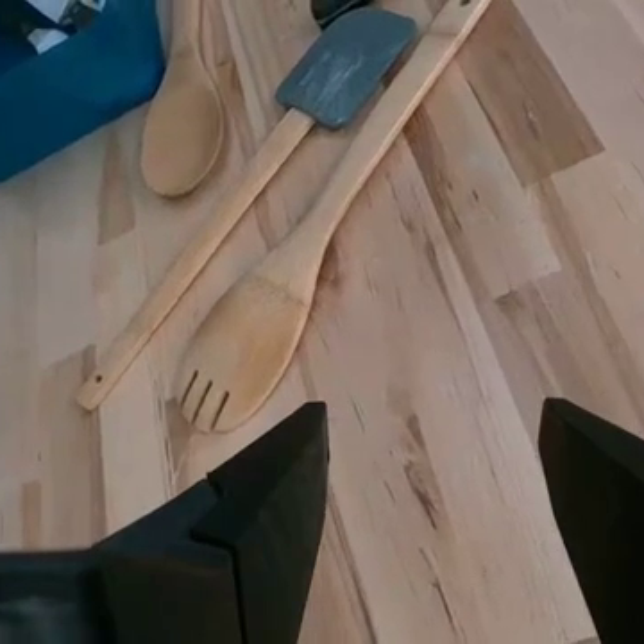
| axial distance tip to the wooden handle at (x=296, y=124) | 27.5 centimeters. |
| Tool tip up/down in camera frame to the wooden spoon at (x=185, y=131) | Up. |
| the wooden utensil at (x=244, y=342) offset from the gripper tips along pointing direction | 18.5 centimeters. |
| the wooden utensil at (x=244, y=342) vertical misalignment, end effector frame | Down 6.2 centimeters. |
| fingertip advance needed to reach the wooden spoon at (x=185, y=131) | 31.0 centimeters. |
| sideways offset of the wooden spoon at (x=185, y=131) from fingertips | Left 14.8 centimeters. |
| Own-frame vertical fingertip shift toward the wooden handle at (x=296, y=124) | Up. |
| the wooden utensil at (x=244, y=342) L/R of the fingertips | Left. |
